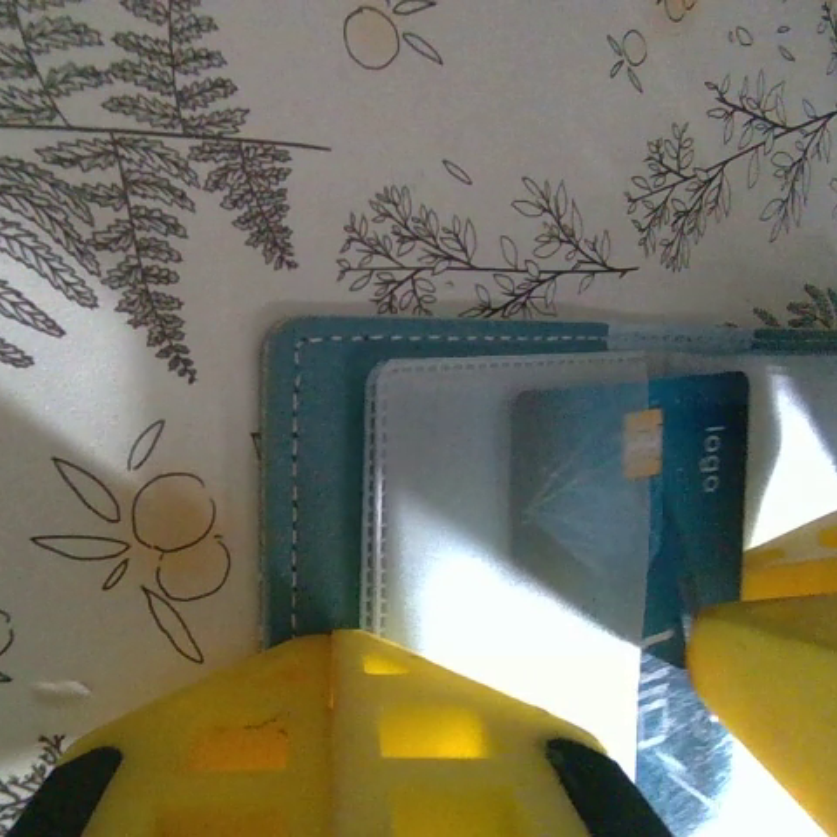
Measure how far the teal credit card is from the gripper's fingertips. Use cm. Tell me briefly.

Estimated at 5.6 cm.

